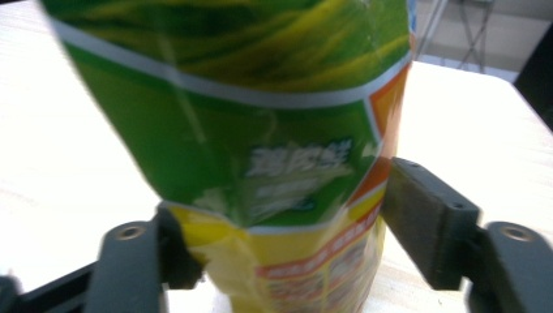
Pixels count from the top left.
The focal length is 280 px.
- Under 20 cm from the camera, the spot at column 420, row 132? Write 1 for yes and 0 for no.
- 0
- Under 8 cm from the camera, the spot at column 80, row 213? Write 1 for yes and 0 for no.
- 0
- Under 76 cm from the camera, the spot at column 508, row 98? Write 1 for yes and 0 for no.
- 1
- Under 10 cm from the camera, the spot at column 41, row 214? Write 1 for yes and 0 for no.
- 0
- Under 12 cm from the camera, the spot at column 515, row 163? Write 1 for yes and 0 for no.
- 0
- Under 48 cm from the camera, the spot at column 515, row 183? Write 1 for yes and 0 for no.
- 1
